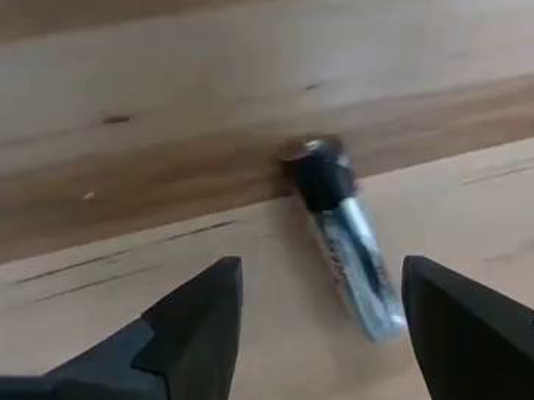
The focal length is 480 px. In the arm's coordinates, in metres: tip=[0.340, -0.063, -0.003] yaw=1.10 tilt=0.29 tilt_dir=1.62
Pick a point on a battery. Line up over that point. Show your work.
Battery: at (344, 236)
Where the gripper would land: (315, 263)
Offset right in the picture ≈ 0.004 m
Offset up in the picture ≈ 0.009 m
Picture right, in the arm's axes = (cos(yaw), sin(yaw)) = (cos(1.10), sin(1.10)) = (0.454, 0.891)
Picture up, in the arm's axes = (-sin(yaw), cos(yaw)) = (-0.891, 0.454)
Move = offset right × picture right + offset up × picture up = 0.004 × (0.454, 0.891) + 0.009 × (-0.891, 0.454) = (-0.006, 0.008) m
Target = tip + move = (0.340, -0.063) + (-0.006, 0.008) = (0.334, -0.055) m
Distance to move = √((-0.006)² + 0.008²) = 0.010 m
Lined up to begin with (within 0.02 m)? 0.010 < 0.02, so yes
